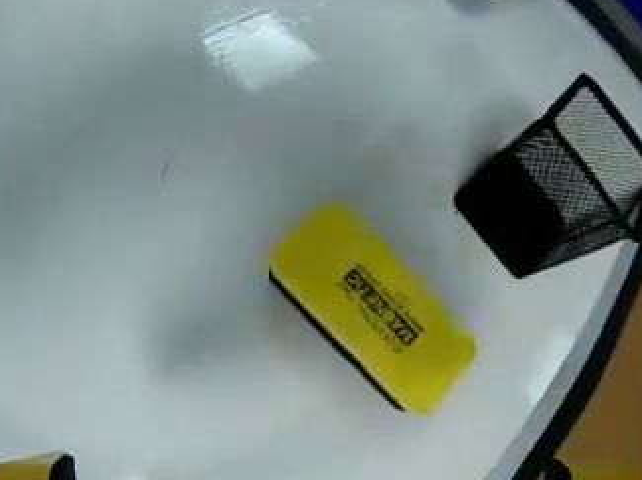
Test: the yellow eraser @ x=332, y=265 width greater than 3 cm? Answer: Yes
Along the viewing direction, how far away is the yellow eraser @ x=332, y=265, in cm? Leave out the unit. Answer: 19.5
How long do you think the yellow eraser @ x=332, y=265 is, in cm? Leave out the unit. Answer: 10.7
